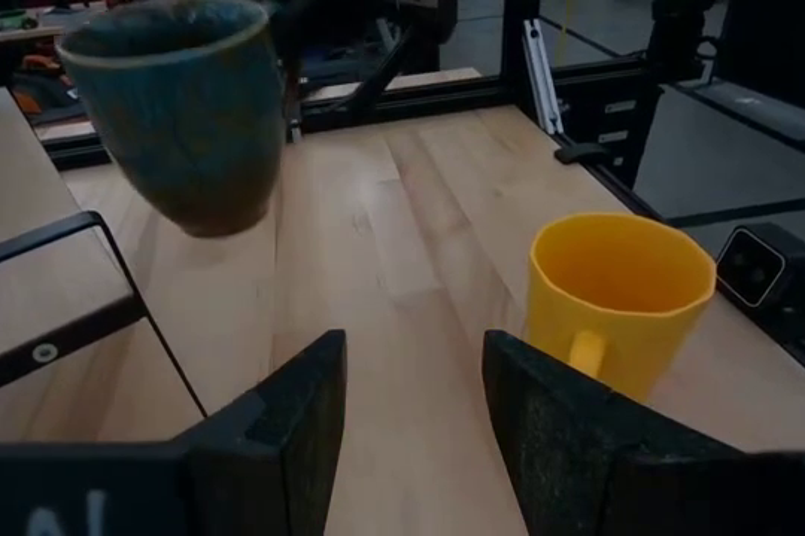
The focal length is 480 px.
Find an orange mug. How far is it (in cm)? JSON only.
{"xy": [622, 277], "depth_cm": 29.2}
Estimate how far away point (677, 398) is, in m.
0.29
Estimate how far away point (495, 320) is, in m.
0.35
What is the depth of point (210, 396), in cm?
31.7
